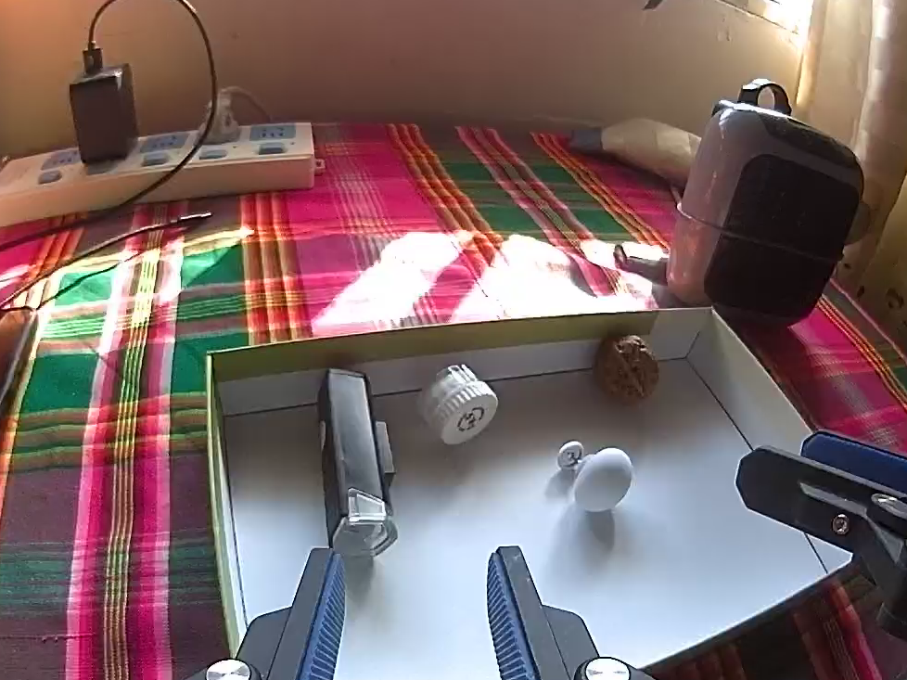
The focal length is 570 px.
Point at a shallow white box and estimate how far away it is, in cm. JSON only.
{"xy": [670, 573], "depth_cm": 19.8}
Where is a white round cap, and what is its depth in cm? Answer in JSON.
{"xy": [458, 405], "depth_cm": 20.8}
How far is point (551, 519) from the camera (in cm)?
20.9
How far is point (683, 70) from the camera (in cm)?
48.2
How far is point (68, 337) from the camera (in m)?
0.25
